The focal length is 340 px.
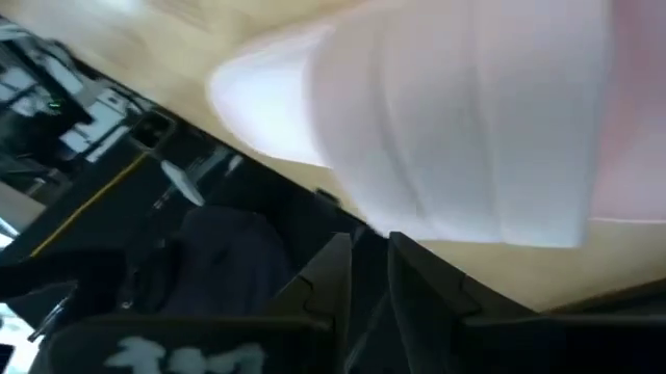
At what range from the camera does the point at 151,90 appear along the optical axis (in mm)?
363

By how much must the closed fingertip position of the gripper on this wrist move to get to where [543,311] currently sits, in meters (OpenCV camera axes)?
(0.144, 0.072, 0.138)

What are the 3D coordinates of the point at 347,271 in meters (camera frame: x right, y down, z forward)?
(0.003, 0.019, 0.078)

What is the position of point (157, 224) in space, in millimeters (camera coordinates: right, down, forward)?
(-1178, 237, 2230)

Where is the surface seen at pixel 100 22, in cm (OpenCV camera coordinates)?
(-20.7, -14.7, 29.4)

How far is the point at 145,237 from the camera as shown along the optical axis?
7.168 ft

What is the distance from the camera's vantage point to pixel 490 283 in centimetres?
26.2

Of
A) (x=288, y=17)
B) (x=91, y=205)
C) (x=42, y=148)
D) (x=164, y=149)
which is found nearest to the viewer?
(x=288, y=17)

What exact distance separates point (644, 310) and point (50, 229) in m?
2.739

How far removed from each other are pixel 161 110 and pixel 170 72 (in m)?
0.096

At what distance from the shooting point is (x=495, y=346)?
47 millimetres

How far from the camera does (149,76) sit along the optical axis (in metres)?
0.330

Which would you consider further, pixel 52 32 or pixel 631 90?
pixel 52 32

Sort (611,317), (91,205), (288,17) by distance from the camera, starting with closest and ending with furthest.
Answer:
1. (611,317)
2. (288,17)
3. (91,205)

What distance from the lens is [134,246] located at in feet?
7.063

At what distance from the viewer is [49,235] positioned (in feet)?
6.799

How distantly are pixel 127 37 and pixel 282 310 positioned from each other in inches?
12.69

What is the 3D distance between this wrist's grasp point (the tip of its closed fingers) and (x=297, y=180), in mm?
234

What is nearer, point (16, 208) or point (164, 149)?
point (164, 149)

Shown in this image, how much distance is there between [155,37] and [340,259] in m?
0.259

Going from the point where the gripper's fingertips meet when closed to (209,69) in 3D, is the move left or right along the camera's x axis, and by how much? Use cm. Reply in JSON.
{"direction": "left", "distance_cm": 10.3}

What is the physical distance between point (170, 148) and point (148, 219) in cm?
214.7

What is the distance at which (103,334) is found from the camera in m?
0.035

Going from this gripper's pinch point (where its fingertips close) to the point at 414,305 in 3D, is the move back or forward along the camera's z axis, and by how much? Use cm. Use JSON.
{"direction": "back", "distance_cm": 3.0}

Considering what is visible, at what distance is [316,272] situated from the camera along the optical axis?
0.075 metres

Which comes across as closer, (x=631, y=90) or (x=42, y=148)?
(x=631, y=90)

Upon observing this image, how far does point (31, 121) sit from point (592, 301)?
37.26 inches
